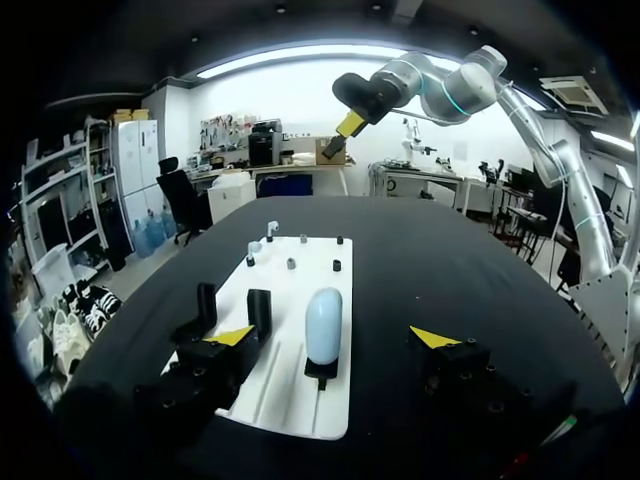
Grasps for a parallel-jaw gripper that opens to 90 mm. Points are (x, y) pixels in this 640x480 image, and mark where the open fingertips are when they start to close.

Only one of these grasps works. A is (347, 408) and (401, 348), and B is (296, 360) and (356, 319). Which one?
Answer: B

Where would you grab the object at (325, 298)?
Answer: [[292, 340], [356, 343]]

